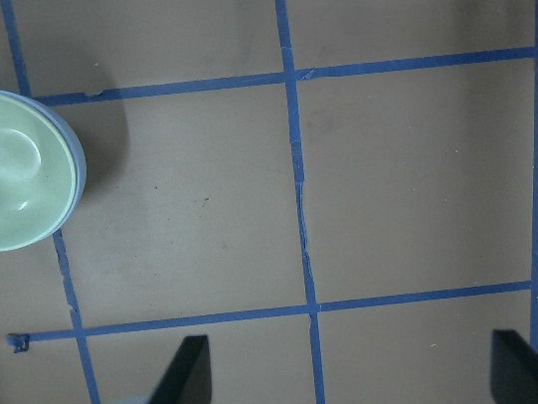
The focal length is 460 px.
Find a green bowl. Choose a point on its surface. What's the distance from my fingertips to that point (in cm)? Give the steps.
Where the fingertips would meet: pixel (347, 344), depth ≈ 16.0 cm
Green bowl: pixel (34, 161), depth ≈ 42.7 cm
Forward = object depth - fingertip depth = 42.7 - 16.0 = 26.7 cm
Right of the fingertips ≈ -27.0 cm
Down from the fingertips ≈ -7.3 cm
Distance = sqrt(forward^2 + right^2 + down^2) = sqrt(26.7^2 + (-27.0)^2 + (-7.3)^2) = 38.7 cm
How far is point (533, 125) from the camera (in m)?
0.449
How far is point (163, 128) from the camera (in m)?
0.439
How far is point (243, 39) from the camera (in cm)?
42.3
